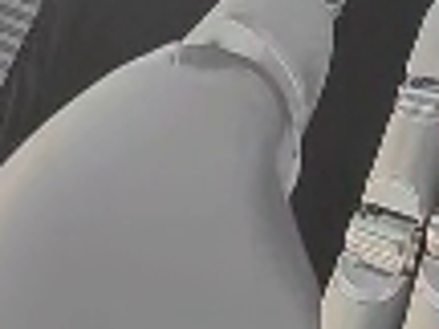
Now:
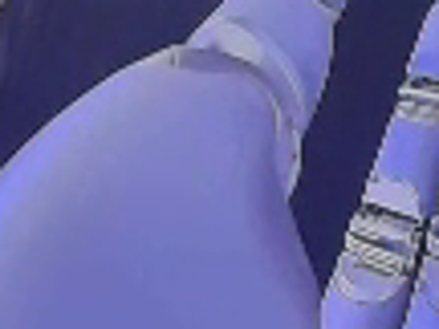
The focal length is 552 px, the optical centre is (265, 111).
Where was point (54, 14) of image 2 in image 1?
[83, 35]
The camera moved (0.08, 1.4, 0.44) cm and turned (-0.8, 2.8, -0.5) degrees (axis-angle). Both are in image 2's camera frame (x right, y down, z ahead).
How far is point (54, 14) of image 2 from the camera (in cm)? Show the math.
Match in image 1: (83, 35)
Lens distortion: too large to triangulate
Depth by eye: about 101.9 cm
